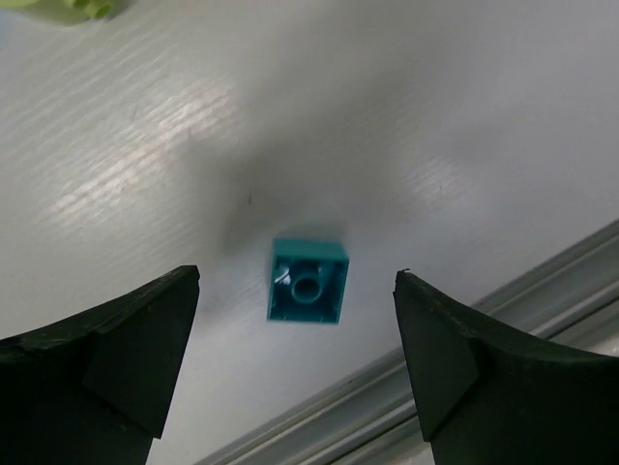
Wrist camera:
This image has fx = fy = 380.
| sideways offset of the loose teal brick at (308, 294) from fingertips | Right 0.2 inches. |
